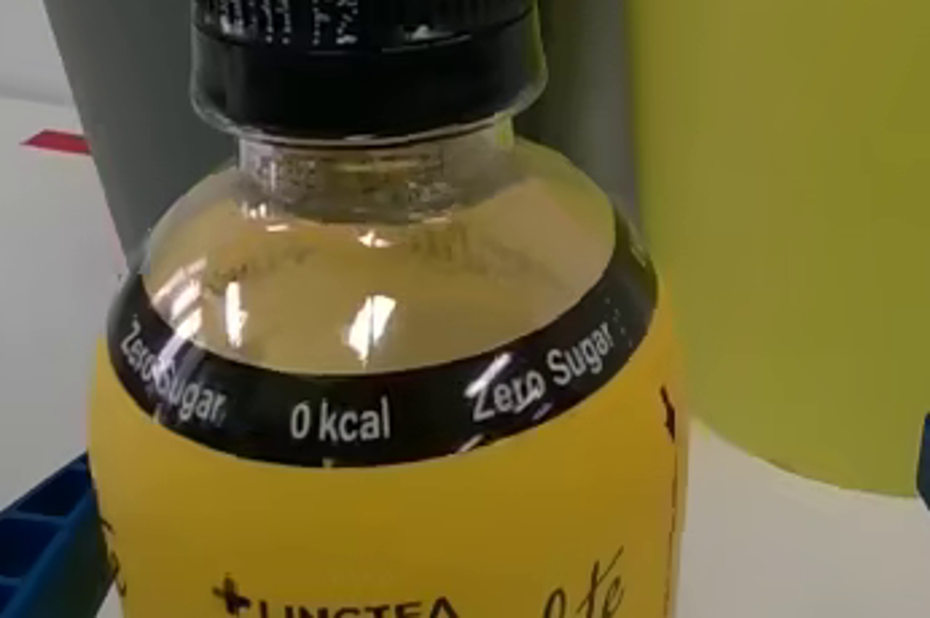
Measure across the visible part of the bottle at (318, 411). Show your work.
True size: about 5.5 cm
Edge pixels: (92, 411), (678, 411)
Size in the image = 678 - 92 = 586 px
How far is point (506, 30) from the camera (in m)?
0.091
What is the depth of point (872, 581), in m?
0.277
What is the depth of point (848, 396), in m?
0.294
